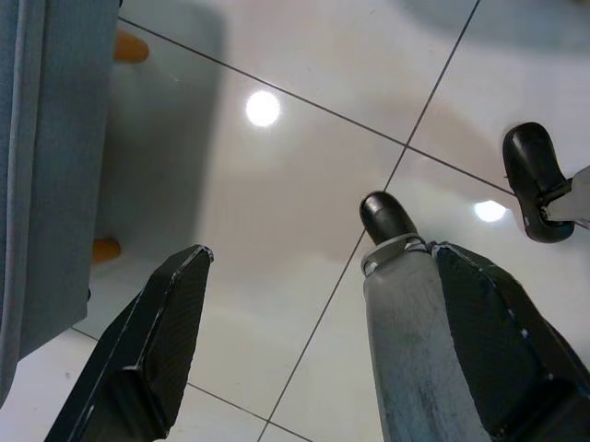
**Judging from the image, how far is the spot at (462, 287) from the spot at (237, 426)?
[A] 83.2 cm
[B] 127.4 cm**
[A] 83.2 cm

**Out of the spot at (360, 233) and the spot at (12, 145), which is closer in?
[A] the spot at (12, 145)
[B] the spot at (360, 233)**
[A] the spot at (12, 145)

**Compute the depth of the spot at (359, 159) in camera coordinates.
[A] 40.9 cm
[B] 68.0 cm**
[B] 68.0 cm

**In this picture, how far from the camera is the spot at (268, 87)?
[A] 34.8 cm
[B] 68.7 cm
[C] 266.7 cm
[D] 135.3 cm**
[B] 68.7 cm

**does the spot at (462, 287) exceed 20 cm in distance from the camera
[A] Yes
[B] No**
[B] No

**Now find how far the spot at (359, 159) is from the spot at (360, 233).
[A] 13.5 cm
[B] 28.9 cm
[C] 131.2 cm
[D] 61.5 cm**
[A] 13.5 cm

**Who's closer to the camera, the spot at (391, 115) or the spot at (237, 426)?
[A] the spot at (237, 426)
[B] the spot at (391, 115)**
[B] the spot at (391, 115)

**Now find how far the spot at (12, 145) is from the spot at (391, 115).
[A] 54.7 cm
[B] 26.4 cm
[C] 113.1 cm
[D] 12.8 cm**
[A] 54.7 cm

